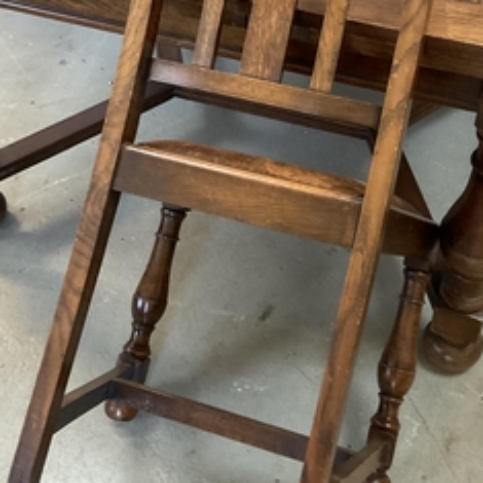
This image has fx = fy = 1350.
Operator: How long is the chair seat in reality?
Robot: Maybe 0.41 m.
